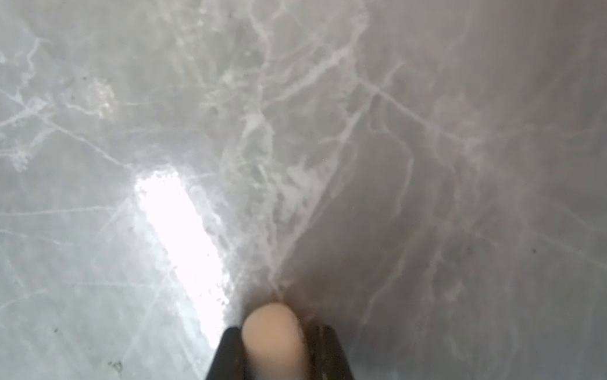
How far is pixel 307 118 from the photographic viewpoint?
9.0cm

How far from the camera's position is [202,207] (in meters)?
0.097

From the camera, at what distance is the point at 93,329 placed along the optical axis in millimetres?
109

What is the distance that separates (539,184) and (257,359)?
7.2 cm

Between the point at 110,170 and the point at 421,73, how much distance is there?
0.078 m

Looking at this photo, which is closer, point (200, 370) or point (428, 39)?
point (428, 39)

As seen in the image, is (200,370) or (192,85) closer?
(192,85)

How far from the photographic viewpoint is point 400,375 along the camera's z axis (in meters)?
0.106

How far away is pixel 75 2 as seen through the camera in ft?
0.280

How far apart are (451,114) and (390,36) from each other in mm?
21

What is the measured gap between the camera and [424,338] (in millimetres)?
102

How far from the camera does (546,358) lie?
0.333 ft

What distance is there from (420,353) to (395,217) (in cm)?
3.3

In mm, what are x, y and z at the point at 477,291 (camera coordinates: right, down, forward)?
(40, 21, 98)

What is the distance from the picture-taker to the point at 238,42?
8.6cm

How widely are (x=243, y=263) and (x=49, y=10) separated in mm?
75

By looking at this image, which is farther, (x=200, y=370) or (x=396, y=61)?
(x=200, y=370)

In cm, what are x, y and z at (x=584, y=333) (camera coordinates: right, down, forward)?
(6.3, 2.9, 9.9)

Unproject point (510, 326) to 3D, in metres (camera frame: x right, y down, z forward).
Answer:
(0.048, 0.029, 0.100)

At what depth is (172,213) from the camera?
3.88 inches

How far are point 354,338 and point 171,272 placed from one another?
0.048 metres
